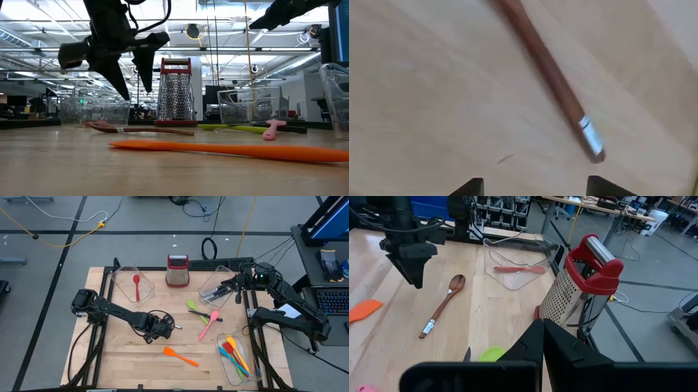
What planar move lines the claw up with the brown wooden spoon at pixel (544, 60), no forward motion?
11 millimetres to the right; 41 millimetres up
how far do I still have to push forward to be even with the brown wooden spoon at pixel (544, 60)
About 69 millimetres
